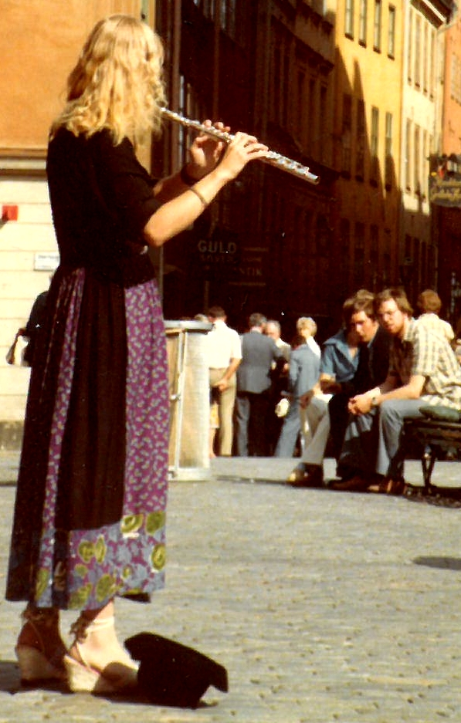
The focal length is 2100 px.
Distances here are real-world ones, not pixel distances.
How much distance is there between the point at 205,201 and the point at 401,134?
5557 centimetres

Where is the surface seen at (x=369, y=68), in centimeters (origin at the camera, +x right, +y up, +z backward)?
(382, 806, -5772)

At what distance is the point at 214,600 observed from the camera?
8.42m

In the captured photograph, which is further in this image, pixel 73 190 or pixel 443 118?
pixel 443 118

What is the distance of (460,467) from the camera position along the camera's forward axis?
19.4 meters

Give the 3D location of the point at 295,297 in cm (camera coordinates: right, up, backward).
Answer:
(143, 142, -4644)

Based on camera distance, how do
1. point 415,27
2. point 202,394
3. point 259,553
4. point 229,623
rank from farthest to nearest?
point 415,27 > point 202,394 > point 259,553 > point 229,623

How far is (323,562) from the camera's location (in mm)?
10086

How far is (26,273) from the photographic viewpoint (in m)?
23.6

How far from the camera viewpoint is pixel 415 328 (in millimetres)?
15070

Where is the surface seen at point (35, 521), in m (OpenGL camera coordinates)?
(-0.55, -0.45, -5.98)

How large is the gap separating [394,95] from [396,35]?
5.66 feet

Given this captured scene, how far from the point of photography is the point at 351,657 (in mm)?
6859

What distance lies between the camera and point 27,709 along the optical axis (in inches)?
225

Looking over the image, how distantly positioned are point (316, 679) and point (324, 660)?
0.39 m

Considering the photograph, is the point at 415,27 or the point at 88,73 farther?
the point at 415,27

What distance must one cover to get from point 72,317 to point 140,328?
0.63ft

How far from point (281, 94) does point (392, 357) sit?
32010mm

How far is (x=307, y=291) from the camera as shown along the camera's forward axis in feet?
159

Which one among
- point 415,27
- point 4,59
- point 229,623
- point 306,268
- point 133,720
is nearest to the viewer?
point 133,720

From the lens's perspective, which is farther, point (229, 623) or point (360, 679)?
point (229, 623)

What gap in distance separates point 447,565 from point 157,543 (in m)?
4.38

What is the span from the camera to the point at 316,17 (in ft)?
170
